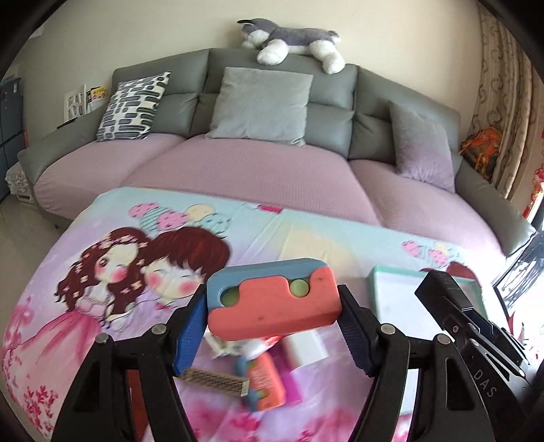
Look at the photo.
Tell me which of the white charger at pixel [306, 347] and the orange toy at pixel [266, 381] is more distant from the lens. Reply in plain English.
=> Looking at the white charger at pixel [306, 347] and the orange toy at pixel [266, 381], the one further back is the white charger.
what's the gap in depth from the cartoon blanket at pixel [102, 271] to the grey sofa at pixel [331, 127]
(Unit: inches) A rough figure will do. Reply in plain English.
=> The grey sofa at pixel [331, 127] is more remote from the camera than the cartoon blanket at pixel [102, 271] by 23 inches.
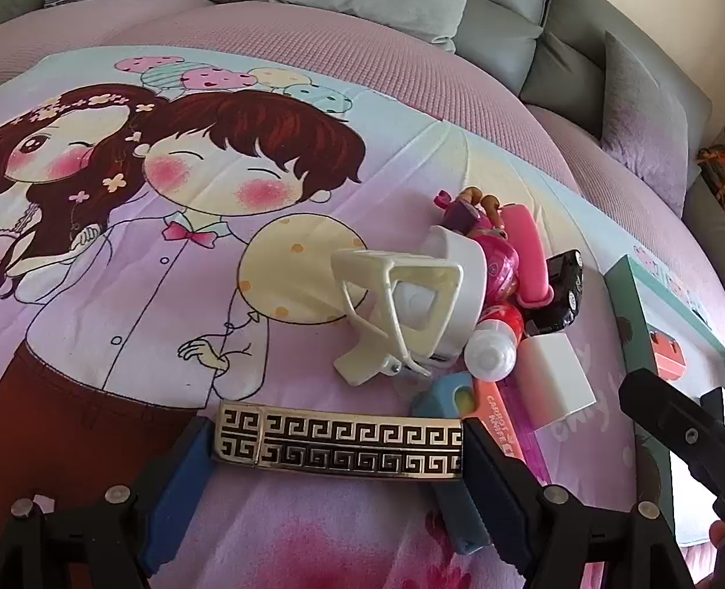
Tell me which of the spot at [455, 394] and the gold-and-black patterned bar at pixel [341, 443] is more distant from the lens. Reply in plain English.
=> Looking at the spot at [455, 394] and the gold-and-black patterned bar at pixel [341, 443], the one further back is the spot at [455, 394].
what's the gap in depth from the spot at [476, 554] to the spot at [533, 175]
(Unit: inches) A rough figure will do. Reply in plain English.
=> The spot at [533, 175] is more remote from the camera than the spot at [476, 554] by 9 inches.
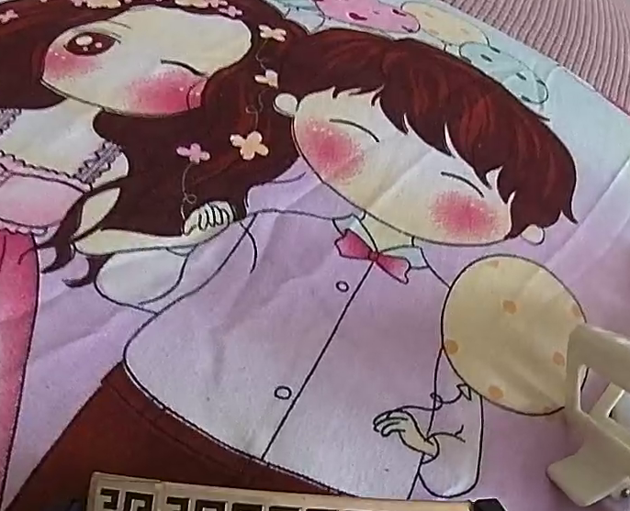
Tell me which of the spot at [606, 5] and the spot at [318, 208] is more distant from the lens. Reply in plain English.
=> Looking at the spot at [606, 5] and the spot at [318, 208], the one further back is the spot at [606, 5].
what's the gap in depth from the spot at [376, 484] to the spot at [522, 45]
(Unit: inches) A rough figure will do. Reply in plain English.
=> The spot at [522, 45] is more remote from the camera than the spot at [376, 484] by 9 inches.
